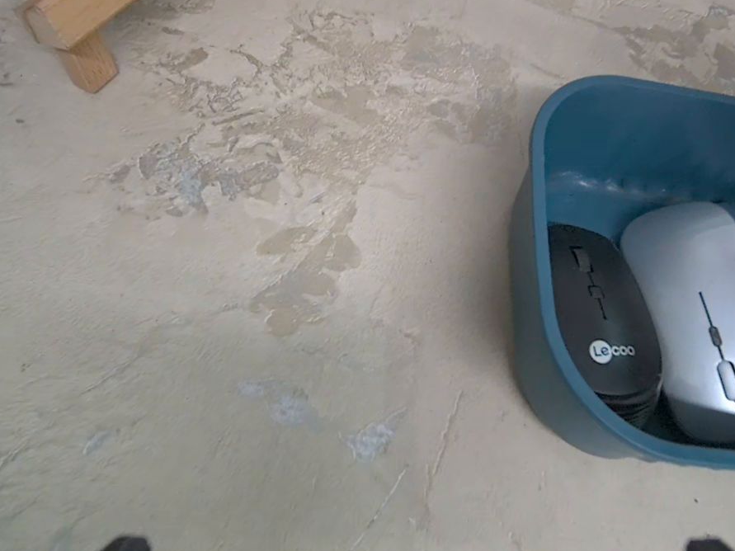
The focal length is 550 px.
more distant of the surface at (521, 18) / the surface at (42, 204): surface at (521, 18)
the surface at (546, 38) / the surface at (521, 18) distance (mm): 21
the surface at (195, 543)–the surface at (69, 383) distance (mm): 78
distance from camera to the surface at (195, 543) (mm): 215
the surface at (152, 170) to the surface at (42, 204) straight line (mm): 48
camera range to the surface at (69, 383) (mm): 235
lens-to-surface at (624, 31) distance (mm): 354
